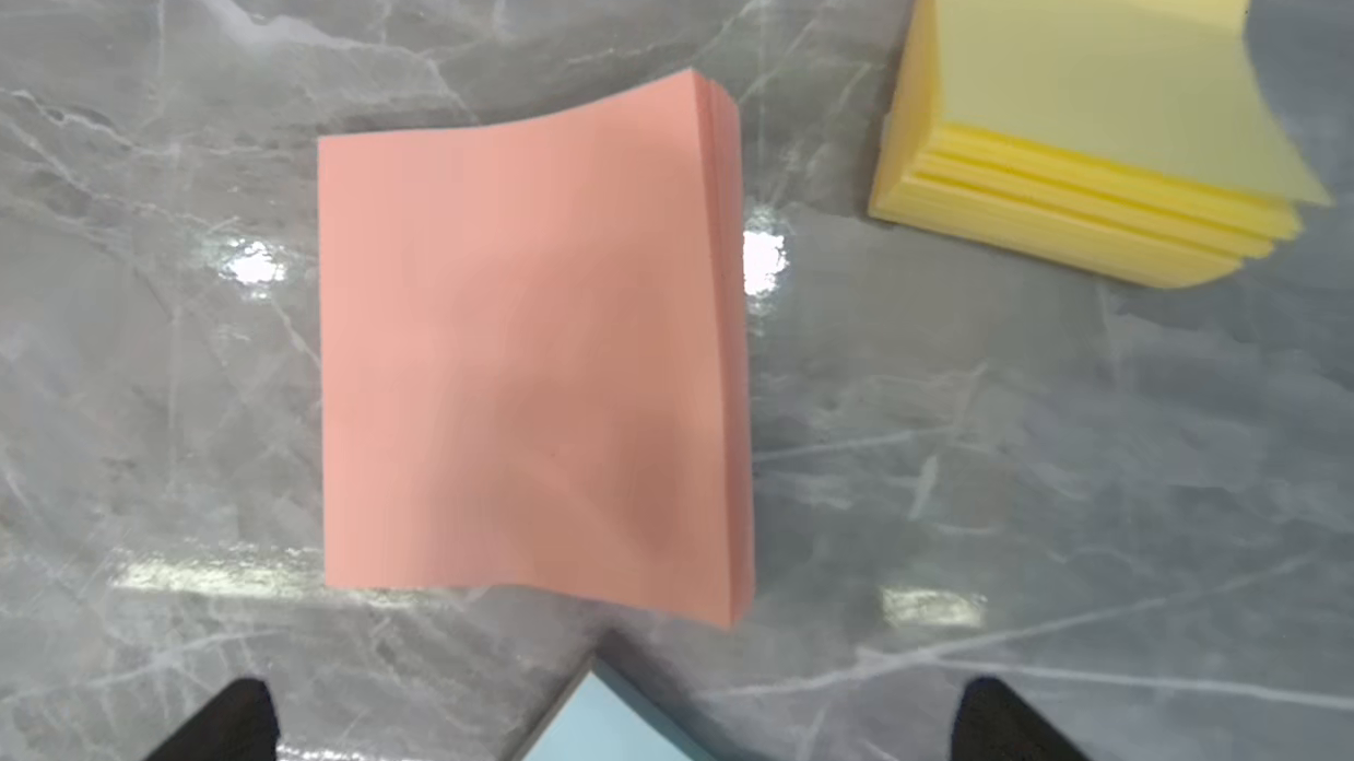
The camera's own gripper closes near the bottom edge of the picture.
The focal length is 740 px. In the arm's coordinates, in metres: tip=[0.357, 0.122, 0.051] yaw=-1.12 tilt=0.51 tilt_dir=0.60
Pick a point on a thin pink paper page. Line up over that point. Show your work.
Thin pink paper page: at (532, 371)
Spot straight below the gripper: (637, 602)
Gap right in the image ≈ -0.018 m
Gap up in the image ≈ 0.040 m
Image right, in the arm's axes = (cos(yaw), sin(yaw)) = (cos(-1.12), sin(-1.12)) = (0.436, -0.900)
Image up, in the arm's axes = (-sin(yaw), cos(yaw)) = (0.900, 0.436)
Move = gap right × image right + gap up × image up = -0.018 × (0.436, -0.900) + 0.040 × (0.900, 0.436) = (0.028, 0.034) m
New position = tip + move = (0.357, 0.122) + (0.028, 0.034) = (0.385, 0.156) m
Distance to move = √(0.028² + 0.034²) = 0.044 m
Already lined up (within 0.02 m)? 0.044 ≥ 0.02, so no
